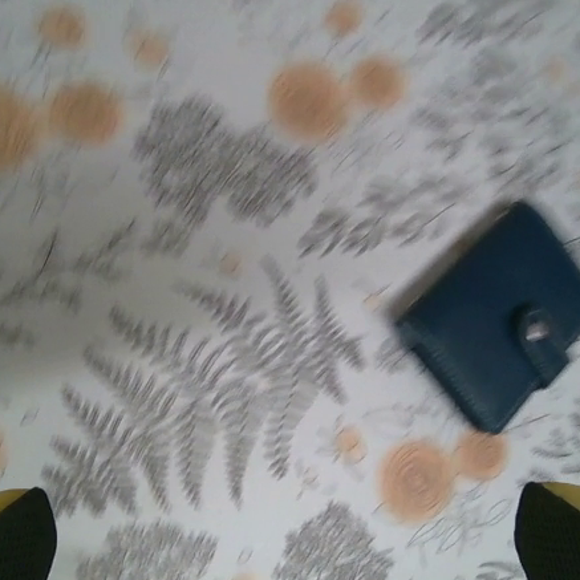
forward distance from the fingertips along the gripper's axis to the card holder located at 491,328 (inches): 6.2
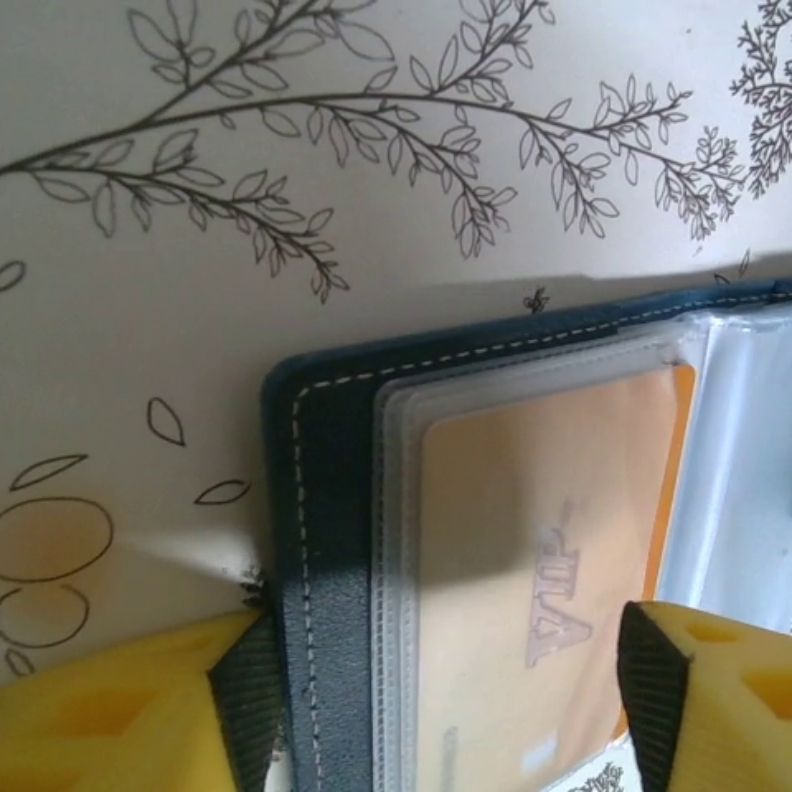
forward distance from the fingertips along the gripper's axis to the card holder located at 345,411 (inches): 0.2
